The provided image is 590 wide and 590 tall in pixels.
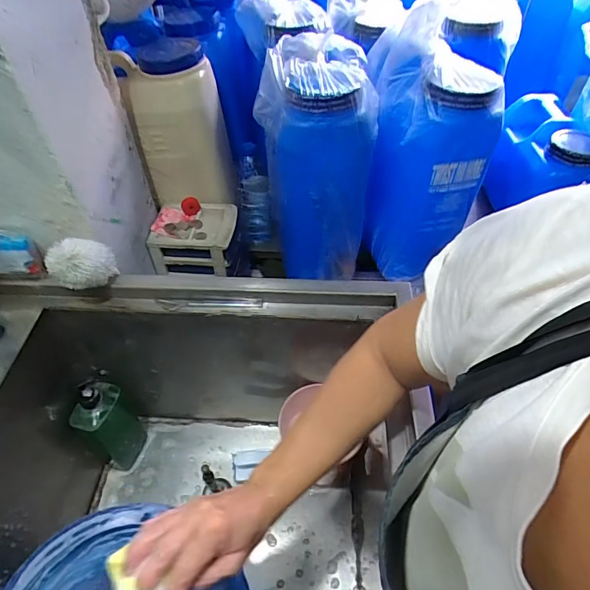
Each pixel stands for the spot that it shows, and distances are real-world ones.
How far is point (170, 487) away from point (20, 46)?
0.760m

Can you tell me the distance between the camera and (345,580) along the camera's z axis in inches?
28.77

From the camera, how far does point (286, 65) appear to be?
0.744 meters

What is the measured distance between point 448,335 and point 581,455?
124mm

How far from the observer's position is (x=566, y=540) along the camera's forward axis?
0.194m

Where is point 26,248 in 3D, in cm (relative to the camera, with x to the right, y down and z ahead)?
(-39.0, -6.7, 61.6)

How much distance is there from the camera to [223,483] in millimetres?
754

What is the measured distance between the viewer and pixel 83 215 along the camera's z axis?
1.992 feet

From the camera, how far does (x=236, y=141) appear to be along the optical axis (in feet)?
2.910

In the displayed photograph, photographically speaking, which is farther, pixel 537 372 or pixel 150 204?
pixel 150 204

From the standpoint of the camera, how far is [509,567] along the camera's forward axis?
200mm

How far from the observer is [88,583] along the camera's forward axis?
0.391 m

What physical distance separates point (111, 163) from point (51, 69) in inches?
6.77

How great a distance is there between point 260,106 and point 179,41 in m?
0.245

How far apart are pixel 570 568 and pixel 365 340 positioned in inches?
10.62

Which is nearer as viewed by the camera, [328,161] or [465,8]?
[328,161]

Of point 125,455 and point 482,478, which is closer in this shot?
point 482,478

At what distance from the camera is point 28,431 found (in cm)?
69.6

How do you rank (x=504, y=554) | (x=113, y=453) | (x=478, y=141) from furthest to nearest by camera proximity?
1. (x=113, y=453)
2. (x=478, y=141)
3. (x=504, y=554)

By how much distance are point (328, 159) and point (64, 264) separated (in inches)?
16.86

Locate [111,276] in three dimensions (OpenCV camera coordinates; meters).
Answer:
(-0.273, -0.028, 0.631)

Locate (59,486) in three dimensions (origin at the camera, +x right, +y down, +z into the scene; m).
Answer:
(-0.442, 0.361, 0.796)

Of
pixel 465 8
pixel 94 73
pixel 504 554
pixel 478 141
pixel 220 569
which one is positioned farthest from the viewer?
pixel 465 8
